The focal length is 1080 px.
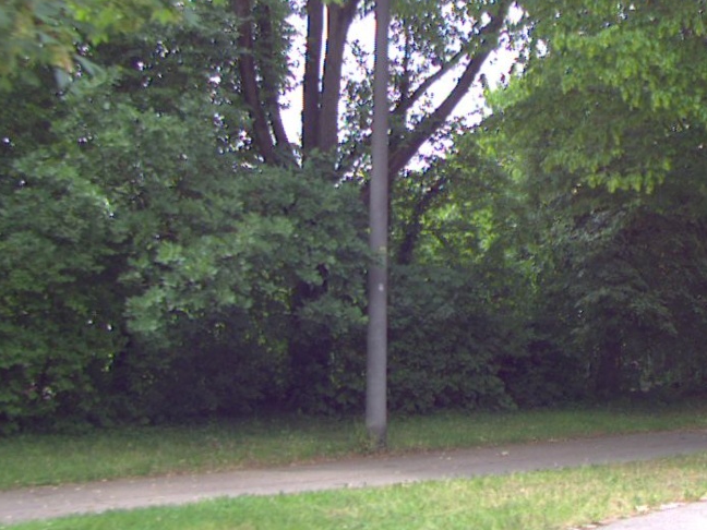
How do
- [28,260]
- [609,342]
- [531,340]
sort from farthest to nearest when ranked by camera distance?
1. [609,342]
2. [531,340]
3. [28,260]

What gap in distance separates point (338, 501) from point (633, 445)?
843 cm

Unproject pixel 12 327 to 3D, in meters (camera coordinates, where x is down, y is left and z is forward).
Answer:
(0.85, 4.80, 15.16)

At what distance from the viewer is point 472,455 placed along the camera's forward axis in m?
15.1

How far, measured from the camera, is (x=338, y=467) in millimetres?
13787

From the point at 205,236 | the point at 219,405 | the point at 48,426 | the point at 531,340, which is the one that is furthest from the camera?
the point at 531,340

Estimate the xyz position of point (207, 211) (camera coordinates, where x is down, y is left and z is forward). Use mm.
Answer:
(-706, 2006, 14905)

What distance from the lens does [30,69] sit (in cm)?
616

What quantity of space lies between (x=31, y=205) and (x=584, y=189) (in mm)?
8138

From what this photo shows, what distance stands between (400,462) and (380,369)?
2370 millimetres

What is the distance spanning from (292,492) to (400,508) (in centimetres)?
210

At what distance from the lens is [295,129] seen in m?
23.3

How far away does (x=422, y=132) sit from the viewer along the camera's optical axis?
20.9 metres

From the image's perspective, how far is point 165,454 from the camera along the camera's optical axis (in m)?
14.7

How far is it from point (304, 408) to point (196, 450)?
497 cm

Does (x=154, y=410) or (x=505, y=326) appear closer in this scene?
(x=154, y=410)

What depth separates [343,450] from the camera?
15704mm

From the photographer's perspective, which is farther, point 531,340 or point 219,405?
point 531,340

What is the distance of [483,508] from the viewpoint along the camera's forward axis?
8.32 meters

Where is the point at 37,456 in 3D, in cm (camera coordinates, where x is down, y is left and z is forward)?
(243, 418, 1414)

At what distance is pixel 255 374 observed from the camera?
18.9 m

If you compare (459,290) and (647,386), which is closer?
(459,290)

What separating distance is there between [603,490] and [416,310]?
10068 millimetres
